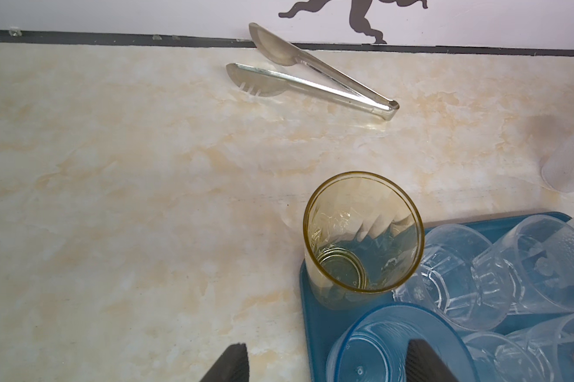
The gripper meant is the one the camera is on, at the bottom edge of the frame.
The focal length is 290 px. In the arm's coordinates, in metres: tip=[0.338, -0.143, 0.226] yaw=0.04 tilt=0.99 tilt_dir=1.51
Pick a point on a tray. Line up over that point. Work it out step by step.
Tray: pixel (325, 322)
Where the gripper would land: (293, 367)
Offset right in the picture ≈ 0.030 m
Offset up in the picture ≈ 0.037 m
Picture right, in the arm's axes = (cos(yaw), sin(yaw)) = (cos(0.04), sin(0.04)) = (0.999, 0.040)
Picture up, in the arm's axes = (-sin(yaw), cos(yaw)) = (-0.040, 0.999)
Move = offset right × picture right + offset up × picture up = 0.030 × (0.999, 0.040) + 0.037 × (-0.040, 0.999) = (0.028, 0.038) m
New position = tip + move = (0.338, -0.143) + (0.028, 0.038) = (0.366, -0.105) m
Distance to move = √(0.028² + 0.038²) = 0.047 m
Lined up already (within 0.02 m)? 0.047 ≥ 0.02, so no
